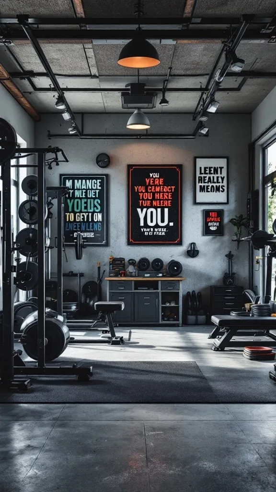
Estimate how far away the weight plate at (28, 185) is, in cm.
624.2
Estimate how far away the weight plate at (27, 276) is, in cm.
543.8
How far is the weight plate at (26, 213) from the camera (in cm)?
610.5
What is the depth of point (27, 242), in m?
5.730
